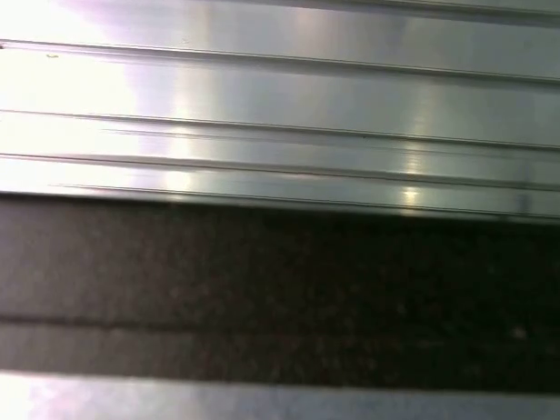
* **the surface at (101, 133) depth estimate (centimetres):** 21.2
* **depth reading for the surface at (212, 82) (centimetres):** 20.6
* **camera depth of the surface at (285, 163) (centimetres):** 22.0
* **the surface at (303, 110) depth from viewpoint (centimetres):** 20.7
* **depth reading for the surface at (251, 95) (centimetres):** 20.6
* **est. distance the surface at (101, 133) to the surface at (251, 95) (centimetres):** 9.1
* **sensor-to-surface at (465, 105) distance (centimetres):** 20.7
